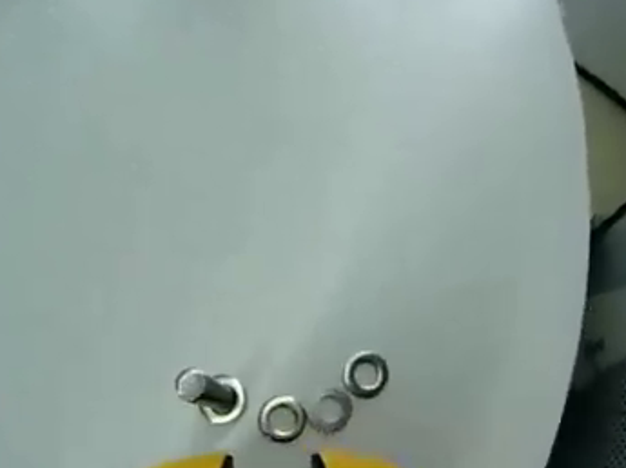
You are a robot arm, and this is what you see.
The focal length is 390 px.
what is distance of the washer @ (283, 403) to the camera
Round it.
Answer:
6 inches
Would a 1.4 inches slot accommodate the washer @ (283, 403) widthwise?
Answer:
Yes
